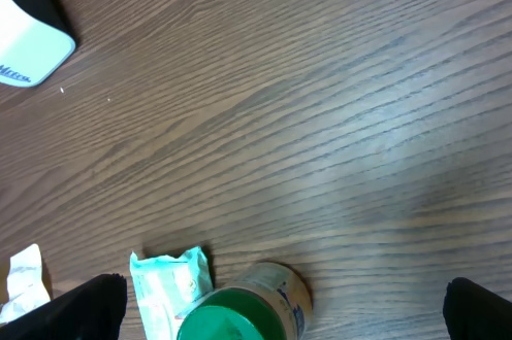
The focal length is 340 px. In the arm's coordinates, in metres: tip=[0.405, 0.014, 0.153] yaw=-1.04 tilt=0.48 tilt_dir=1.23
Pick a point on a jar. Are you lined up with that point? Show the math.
Jar: at (251, 320)
Where the gripper would land: (356, 205)
Offset right in the picture: about -0.048 m
Offset up in the picture: about -0.056 m
Picture right, in the arm's axes = (cos(yaw), sin(yaw)) = (cos(-1.04), sin(-1.04)) = (0.506, -0.862)
Picture up, in the arm's axes = (-sin(yaw), cos(yaw)) = (0.862, 0.506)
Move = offset right * picture right + offset up * picture up = -0.048 * (0.506, -0.862) + (-0.056) * (0.862, 0.506) = (-0.073, 0.013) m
Target = tip + move = (0.405, 0.014) + (-0.073, 0.013) = (0.332, 0.027) m
Distance to move = sqrt((-0.073)^2 + 0.013^2) = 0.074 m
Lined up (within 0.02 m)? 0.074 >= 0.02, so no
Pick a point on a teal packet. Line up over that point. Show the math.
Teal packet: at (172, 283)
Where the gripper would land: (356, 205)
Offset right in the picture: about -0.144 m
Offset up in the picture: about -0.069 m
Picture right, in the arm's axes = (cos(yaw), sin(yaw)) = (cos(-1.04), sin(-1.04)) = (0.506, -0.862)
Picture up, in the arm's axes = (-sin(yaw), cos(yaw)) = (0.862, 0.506)
Move = offset right * picture right + offset up * picture up = -0.144 * (0.506, -0.862) + (-0.069) * (0.862, 0.506) = (-0.132, 0.089) m
Target = tip + move = (0.405, 0.014) + (-0.132, 0.089) = (0.273, 0.103) m
Distance to move = sqrt((-0.132)^2 + 0.089^2) = 0.159 m
Lined up before the move (within 0.02 m)? 0.159 >= 0.02, so no
